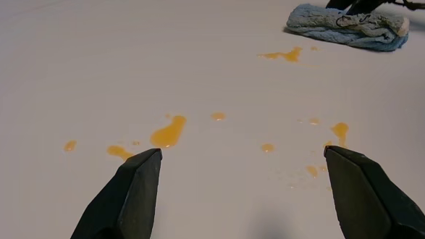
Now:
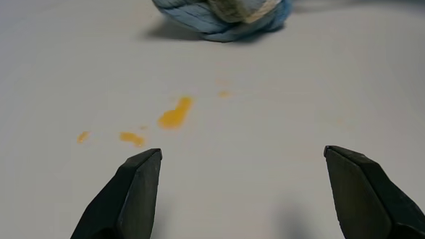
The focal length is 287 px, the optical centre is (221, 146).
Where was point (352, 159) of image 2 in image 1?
on the gripper
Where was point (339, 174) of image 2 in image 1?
on the gripper
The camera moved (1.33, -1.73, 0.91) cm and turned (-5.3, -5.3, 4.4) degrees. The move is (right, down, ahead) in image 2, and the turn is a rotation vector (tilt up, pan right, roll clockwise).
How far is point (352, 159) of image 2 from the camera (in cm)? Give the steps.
Match in image 1: it moves with the camera, so can't triangulate
Estimated depth ≈ 10.2 cm
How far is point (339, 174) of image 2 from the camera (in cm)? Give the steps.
Match in image 1: it moves with the camera, so can't triangulate
Estimated depth ≈ 11.0 cm
